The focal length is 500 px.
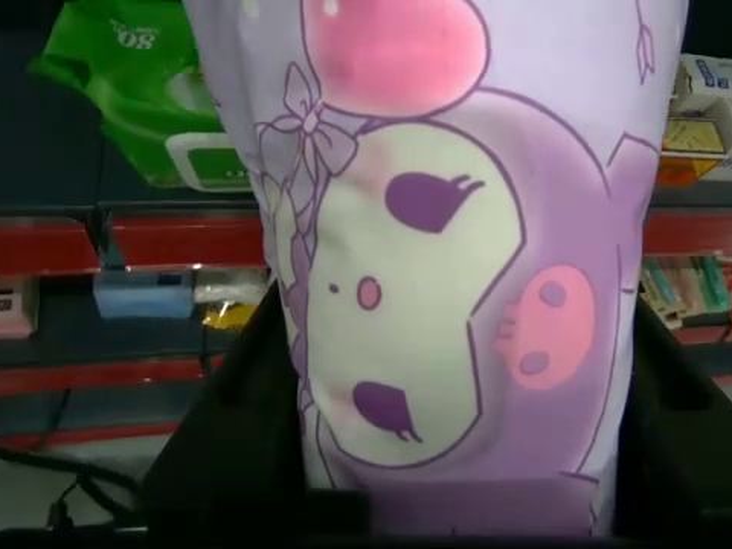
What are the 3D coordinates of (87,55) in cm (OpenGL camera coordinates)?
(-12.0, 9.5, -22.4)

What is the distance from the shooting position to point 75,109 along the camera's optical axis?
332 millimetres

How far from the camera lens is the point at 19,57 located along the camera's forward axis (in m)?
0.338

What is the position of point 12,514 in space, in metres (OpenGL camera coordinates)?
(-0.707, -0.484, -1.055)

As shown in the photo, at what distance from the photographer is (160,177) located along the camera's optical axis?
0.281 metres

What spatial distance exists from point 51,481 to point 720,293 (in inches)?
52.67

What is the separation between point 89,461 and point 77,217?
0.970 meters

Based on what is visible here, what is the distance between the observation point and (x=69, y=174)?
0.315m

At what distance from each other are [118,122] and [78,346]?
557 millimetres

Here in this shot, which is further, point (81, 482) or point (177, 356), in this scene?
point (81, 482)

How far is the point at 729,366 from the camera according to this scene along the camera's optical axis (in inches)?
43.00

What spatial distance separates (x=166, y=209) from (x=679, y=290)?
0.806 meters

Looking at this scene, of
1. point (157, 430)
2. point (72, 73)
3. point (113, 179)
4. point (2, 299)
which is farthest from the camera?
point (157, 430)

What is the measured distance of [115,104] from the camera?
220 millimetres

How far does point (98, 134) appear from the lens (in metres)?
0.327

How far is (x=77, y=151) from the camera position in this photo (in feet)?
1.054

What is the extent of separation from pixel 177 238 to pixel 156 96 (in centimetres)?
10.9

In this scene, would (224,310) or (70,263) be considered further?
(224,310)

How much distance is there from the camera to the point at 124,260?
0.325m

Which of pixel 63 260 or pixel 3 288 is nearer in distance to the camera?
pixel 63 260

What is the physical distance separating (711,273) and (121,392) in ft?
3.735

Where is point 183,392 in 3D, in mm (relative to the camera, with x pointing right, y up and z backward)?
(-375, -246, -1063)

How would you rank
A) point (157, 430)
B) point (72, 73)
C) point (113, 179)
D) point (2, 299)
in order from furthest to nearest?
1. point (157, 430)
2. point (2, 299)
3. point (113, 179)
4. point (72, 73)
